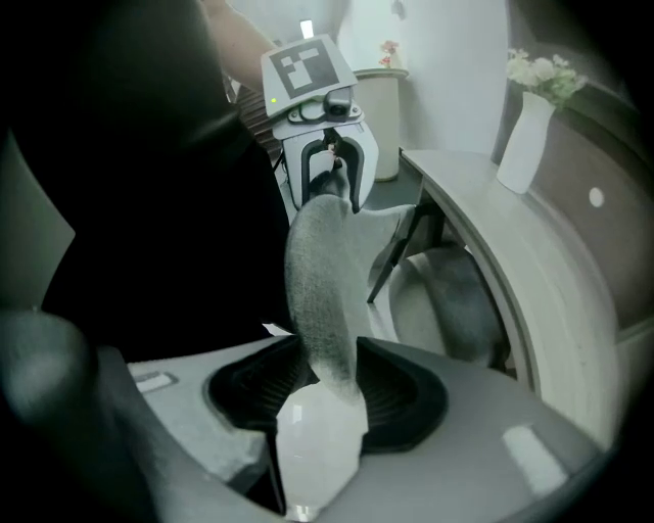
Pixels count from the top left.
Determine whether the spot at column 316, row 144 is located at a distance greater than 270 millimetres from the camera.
Nope

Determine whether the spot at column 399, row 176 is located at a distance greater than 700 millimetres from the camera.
Yep

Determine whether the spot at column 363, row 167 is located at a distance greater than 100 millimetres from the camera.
Yep

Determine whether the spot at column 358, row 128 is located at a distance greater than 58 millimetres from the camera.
Yep

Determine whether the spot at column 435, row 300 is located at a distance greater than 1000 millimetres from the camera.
Nope

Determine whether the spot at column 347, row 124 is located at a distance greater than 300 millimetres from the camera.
Nope

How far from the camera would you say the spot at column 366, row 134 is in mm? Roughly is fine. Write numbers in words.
One hundred forty-five millimetres

